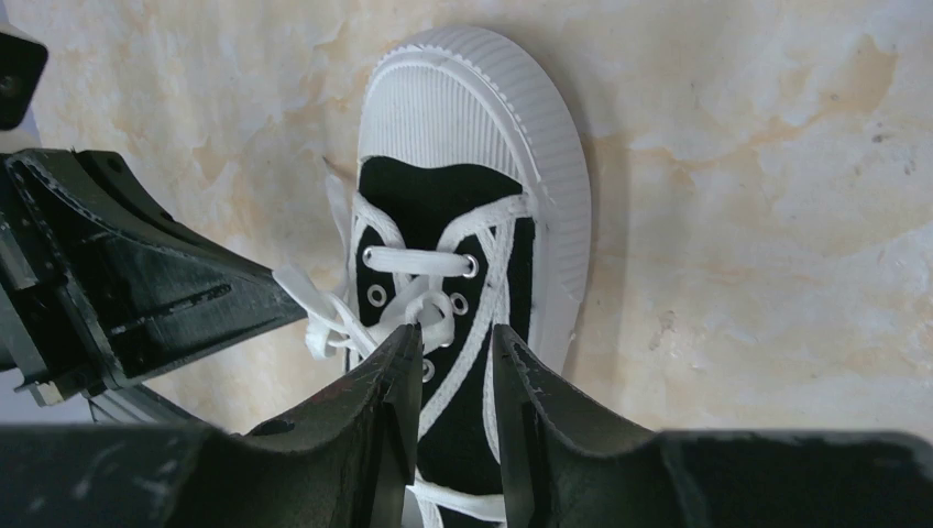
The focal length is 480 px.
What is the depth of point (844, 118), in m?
0.14
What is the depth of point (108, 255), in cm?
19.8
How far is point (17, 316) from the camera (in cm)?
17.6
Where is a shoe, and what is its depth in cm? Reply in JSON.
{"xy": [468, 235], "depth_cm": 16.9}
